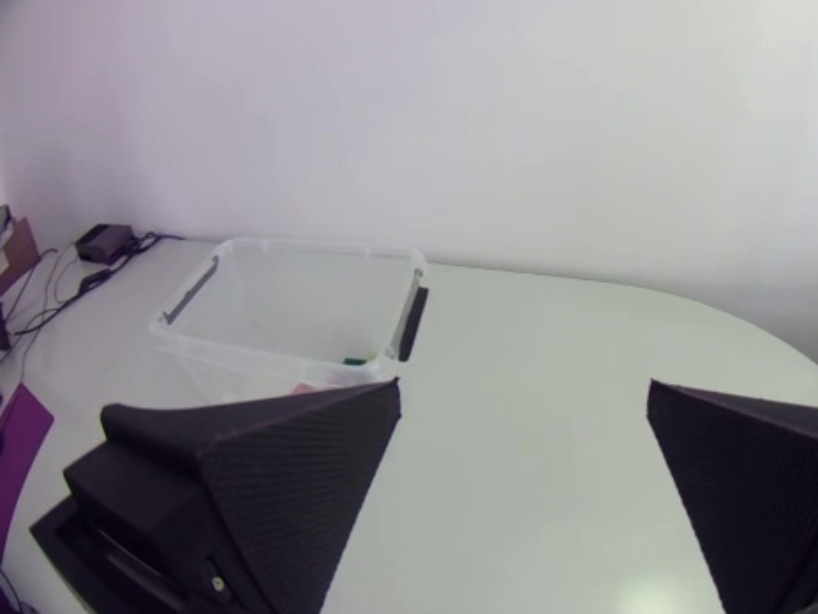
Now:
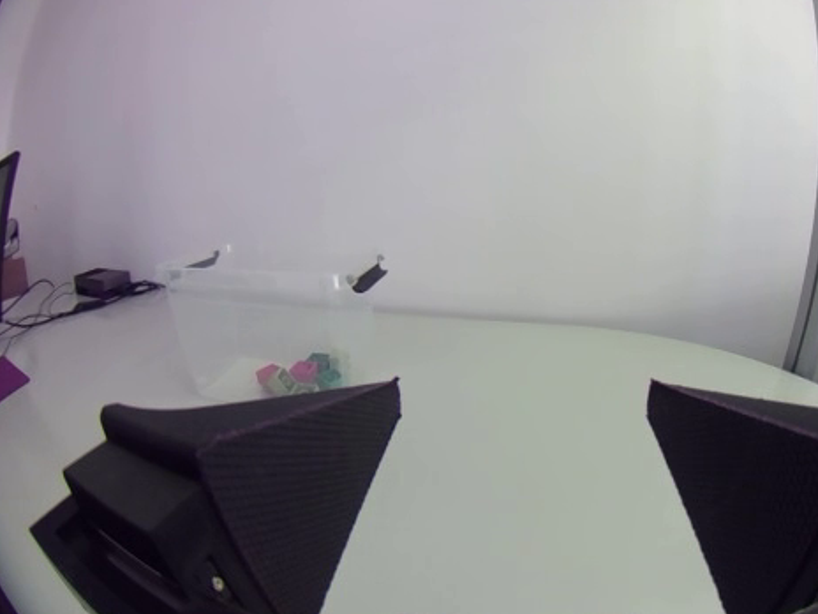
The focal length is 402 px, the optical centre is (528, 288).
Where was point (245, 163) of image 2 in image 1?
[241, 99]
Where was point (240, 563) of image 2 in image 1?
on the gripper
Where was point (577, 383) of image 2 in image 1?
[634, 391]
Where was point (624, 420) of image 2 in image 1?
hidden
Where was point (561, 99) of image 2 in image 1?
[644, 29]
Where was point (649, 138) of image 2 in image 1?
[744, 91]
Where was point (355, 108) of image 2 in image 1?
[371, 27]
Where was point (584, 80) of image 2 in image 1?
[675, 8]
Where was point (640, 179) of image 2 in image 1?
[726, 136]
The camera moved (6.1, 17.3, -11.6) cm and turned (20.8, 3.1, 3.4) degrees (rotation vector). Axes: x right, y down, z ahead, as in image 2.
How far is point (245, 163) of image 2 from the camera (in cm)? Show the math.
In image 1: (241, 99)
Lens distortion: too large to triangulate
Estimated depth ≈ 71.1 cm
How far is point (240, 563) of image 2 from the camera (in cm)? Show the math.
In image 1: it moves with the camera, so can't triangulate
Estimated depth ≈ 3.7 cm
